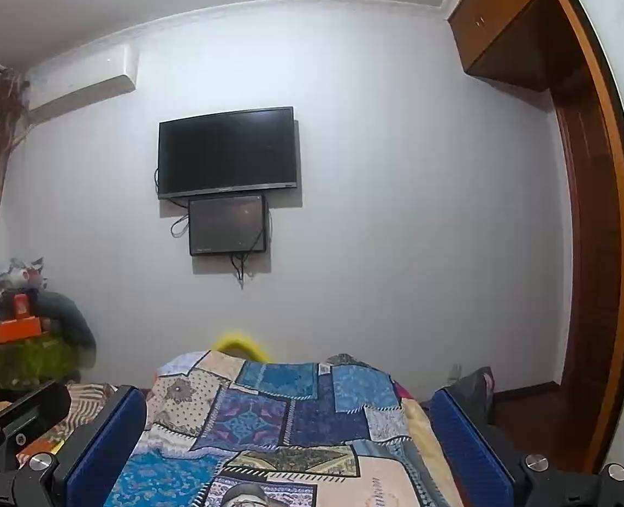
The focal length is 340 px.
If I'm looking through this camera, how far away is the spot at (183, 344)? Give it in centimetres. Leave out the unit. 169.7
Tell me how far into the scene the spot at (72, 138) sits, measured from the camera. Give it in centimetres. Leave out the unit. 168.1
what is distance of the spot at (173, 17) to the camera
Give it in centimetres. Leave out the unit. 169.2
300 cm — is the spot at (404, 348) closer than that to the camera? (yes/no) yes
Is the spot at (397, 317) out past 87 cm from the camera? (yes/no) yes
